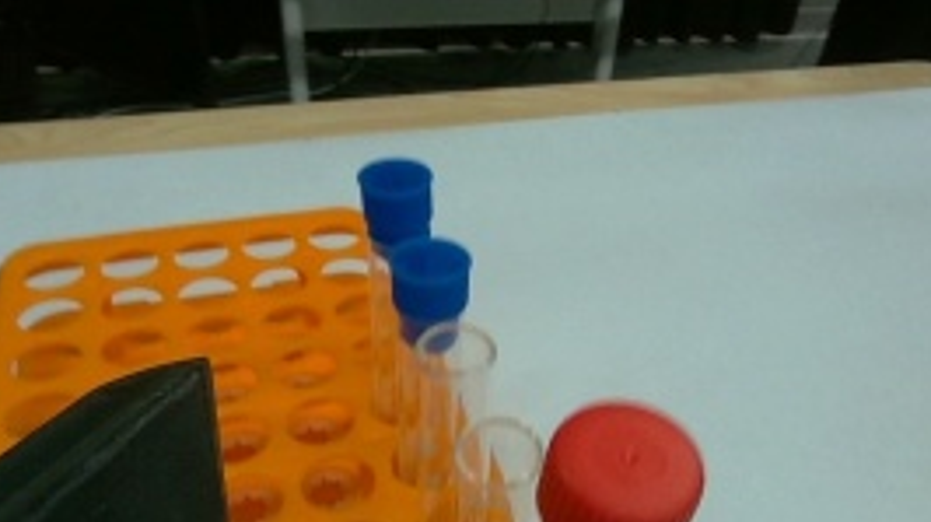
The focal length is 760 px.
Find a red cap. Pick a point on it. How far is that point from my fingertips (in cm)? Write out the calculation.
Where the fingertips would meet: at (583, 412), depth ≈ 11.4 cm
Red cap: at (624, 464), depth ≈ 9.7 cm
Ahead = object depth - fingertip depth = 9.7 - 11.4 = -1.7 cm
Right of the fingertips ≈ 0.4 cm
Down from the fingertips ≈ 0.6 cm
Straight-line distance = √(ahead² + right² + down²) = √((-1.7)² + 0.4² + 0.6²) = 1.8 cm
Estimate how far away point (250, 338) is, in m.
0.229
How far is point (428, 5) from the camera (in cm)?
173.4
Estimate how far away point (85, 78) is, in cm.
184.7
